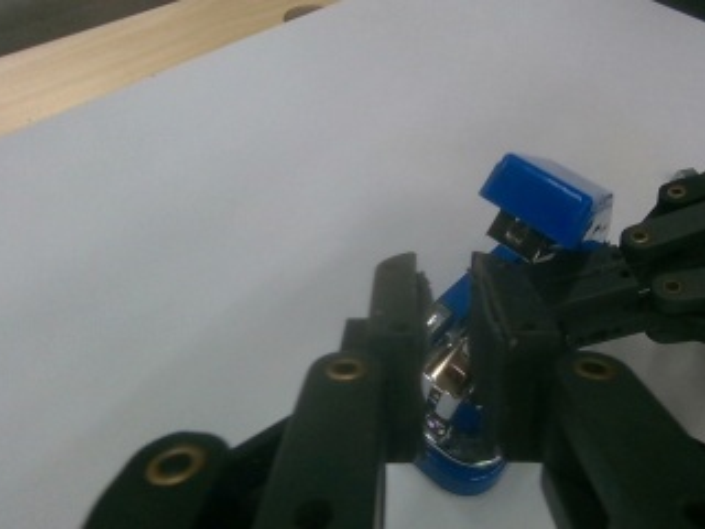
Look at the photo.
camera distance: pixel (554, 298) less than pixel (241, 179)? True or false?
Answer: True
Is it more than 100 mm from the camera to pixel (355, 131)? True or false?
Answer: True
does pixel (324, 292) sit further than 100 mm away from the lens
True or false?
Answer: True
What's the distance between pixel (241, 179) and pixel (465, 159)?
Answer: Approximately 120 mm
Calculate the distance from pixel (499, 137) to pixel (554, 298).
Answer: Approximately 182 mm
